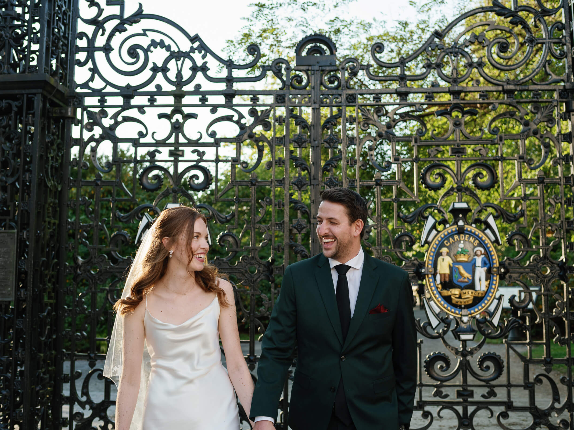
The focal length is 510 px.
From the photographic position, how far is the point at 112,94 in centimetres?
506

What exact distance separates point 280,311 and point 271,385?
0.45m

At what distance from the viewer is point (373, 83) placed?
1179 cm

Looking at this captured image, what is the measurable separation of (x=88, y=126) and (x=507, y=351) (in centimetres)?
450

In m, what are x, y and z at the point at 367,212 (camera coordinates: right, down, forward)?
(0.56, -0.02, 3.59)

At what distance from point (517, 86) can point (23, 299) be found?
4960 millimetres

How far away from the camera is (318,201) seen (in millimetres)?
4776

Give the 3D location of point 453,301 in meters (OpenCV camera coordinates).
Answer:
(1.53, 0.80, 4.71)

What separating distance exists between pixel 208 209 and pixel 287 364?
6.92 ft

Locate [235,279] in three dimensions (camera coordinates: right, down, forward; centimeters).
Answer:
(-98, 123, 972)

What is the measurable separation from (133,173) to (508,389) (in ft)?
13.1

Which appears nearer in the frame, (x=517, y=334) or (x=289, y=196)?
(x=289, y=196)

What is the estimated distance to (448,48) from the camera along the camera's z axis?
497 centimetres

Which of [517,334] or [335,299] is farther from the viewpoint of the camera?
[517,334]

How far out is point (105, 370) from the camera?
11.3 ft

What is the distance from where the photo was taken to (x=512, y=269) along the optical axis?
4710 millimetres

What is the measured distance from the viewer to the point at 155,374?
3.03m

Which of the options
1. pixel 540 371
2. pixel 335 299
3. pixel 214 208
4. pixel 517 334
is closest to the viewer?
pixel 335 299

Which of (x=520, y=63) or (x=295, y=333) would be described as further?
(x=520, y=63)

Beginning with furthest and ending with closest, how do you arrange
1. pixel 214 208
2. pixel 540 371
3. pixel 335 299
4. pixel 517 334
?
pixel 540 371 > pixel 517 334 > pixel 214 208 > pixel 335 299

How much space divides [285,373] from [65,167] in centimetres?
315

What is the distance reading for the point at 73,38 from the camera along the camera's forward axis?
16.8 feet

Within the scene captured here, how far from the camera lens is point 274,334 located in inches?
125
